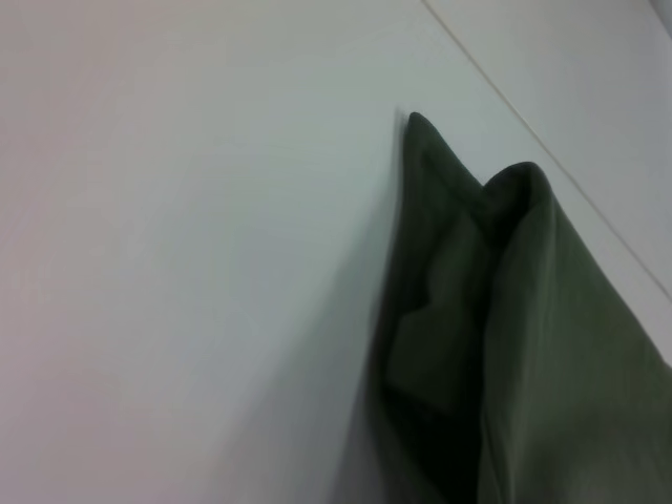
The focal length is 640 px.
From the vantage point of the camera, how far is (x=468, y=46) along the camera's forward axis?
407mm

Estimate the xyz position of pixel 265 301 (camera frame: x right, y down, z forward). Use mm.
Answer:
(-21, 15, 215)

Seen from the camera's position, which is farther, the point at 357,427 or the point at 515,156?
the point at 515,156

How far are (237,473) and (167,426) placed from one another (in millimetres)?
27

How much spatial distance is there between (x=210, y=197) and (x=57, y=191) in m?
0.05

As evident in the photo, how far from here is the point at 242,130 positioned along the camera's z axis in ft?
0.76

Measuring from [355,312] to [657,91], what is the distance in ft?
2.25

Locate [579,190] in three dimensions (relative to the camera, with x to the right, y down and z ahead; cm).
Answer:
(18.3, -4.8, 47.2)

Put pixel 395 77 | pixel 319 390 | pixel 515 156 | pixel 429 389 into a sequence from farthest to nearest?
pixel 515 156
pixel 395 77
pixel 429 389
pixel 319 390

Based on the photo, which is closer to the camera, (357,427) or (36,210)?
(36,210)

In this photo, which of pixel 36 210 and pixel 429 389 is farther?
pixel 429 389

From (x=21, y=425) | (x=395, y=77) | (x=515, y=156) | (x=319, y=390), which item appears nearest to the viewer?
(x=21, y=425)

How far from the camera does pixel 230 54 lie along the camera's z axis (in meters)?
0.24

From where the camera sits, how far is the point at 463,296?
11.20 inches

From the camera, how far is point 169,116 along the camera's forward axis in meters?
0.21

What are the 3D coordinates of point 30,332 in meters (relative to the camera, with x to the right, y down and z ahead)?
(-0.071, 0.018, 0.155)

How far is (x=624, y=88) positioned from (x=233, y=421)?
614 millimetres

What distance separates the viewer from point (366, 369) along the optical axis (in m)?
0.24

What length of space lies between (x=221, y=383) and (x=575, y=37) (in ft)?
1.75

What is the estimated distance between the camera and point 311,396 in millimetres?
216

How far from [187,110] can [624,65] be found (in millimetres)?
618

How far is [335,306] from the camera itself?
0.787 feet

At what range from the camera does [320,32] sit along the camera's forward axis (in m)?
0.29
